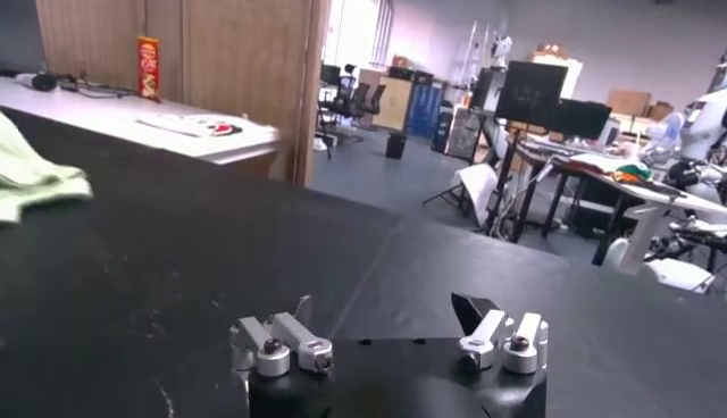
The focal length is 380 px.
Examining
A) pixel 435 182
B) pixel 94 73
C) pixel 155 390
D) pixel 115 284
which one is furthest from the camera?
pixel 435 182

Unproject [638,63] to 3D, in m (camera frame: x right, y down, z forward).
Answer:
(4.458, -2.480, 6.027)

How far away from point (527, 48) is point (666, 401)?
23.543ft

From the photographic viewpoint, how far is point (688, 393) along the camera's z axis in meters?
0.339

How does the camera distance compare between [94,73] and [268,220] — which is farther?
[94,73]

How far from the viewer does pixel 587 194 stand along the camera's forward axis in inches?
144.34

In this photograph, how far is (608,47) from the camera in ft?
19.900

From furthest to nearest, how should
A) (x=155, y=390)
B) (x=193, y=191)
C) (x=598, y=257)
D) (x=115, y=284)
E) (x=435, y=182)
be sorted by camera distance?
(x=435, y=182)
(x=598, y=257)
(x=193, y=191)
(x=115, y=284)
(x=155, y=390)

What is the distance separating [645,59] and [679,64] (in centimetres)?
49.5

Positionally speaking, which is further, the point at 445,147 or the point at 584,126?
the point at 445,147

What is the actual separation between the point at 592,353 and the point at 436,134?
263.17 inches

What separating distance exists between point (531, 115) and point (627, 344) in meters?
1.893

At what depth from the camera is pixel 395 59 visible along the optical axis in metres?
6.597

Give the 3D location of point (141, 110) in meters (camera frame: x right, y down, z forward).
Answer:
(-0.679, -0.317, 1.125)

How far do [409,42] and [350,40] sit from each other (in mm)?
1030

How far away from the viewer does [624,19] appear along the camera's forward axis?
5.909 meters

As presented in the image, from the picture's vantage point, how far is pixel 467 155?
639.1 cm

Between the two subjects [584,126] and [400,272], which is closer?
[400,272]

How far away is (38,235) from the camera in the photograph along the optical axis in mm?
387

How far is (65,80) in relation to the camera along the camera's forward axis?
4.426ft

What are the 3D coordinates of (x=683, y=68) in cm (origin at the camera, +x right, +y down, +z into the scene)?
(507.5, -233.9, 591.2)

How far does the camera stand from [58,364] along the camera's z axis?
0.249 m

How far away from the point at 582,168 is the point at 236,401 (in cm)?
188.4
